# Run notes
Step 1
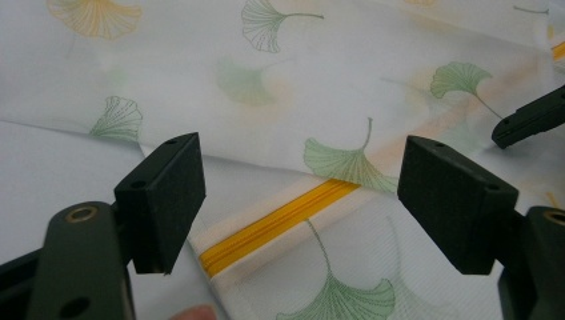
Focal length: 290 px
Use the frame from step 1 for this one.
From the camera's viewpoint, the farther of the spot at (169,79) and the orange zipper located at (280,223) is the spot at (169,79).
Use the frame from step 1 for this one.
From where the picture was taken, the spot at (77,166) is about 0.155 m away.
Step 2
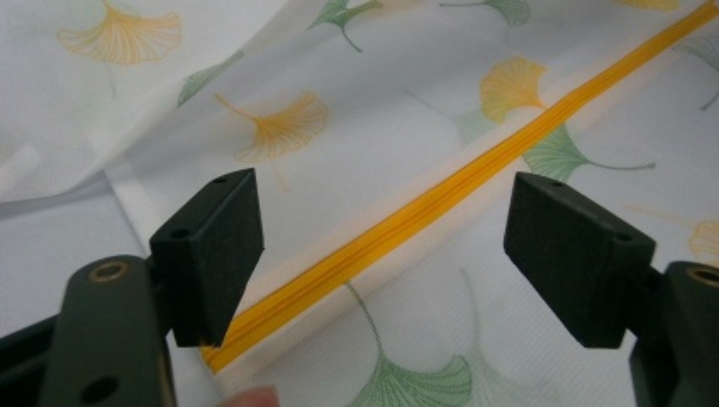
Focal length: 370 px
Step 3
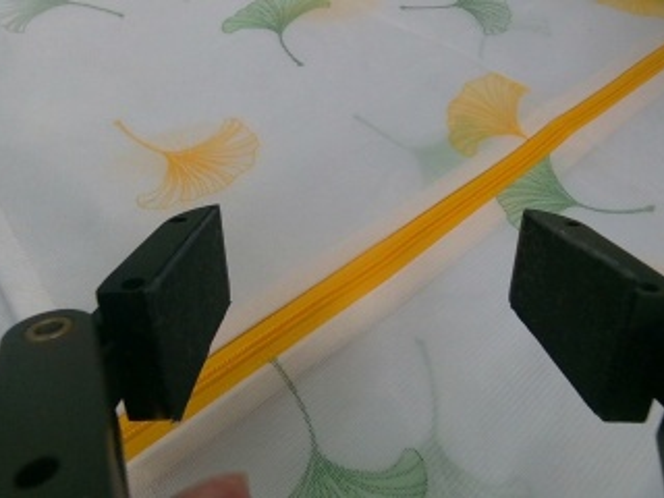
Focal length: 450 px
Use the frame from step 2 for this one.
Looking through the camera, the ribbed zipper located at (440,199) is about 0.158 m away.
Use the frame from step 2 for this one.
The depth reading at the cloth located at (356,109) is 0.185 m.
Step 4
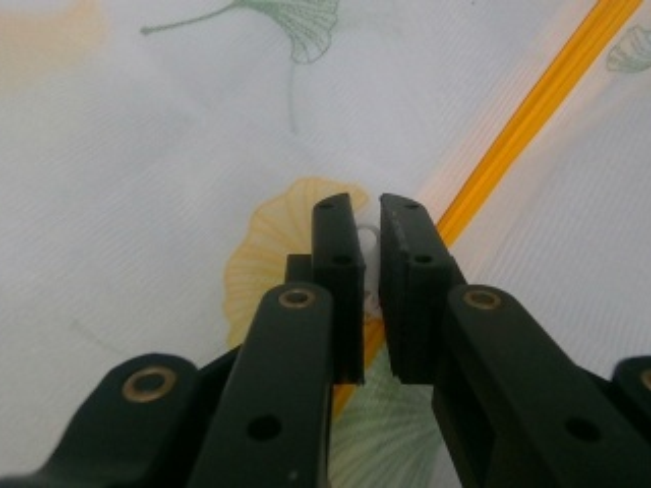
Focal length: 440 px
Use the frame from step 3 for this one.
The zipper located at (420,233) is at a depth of 0.161 m.
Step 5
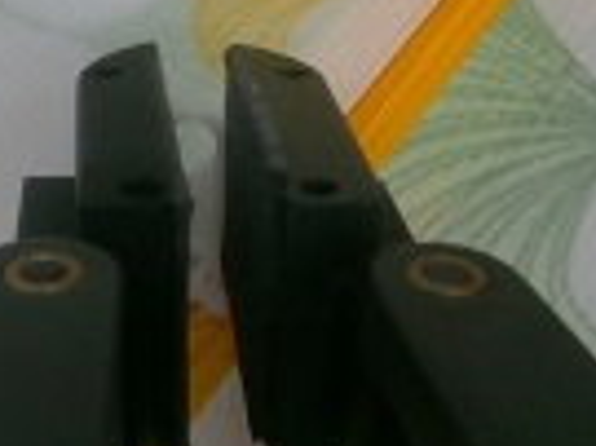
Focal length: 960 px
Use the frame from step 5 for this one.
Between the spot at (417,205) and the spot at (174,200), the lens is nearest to the spot at (174,200).
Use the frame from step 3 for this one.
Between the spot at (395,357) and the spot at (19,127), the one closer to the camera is the spot at (395,357).
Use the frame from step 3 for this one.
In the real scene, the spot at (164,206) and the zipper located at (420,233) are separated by 0.092 m, point to point.
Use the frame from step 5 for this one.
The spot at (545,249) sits 0.118 m from the camera.
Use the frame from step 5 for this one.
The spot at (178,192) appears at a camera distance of 0.077 m.
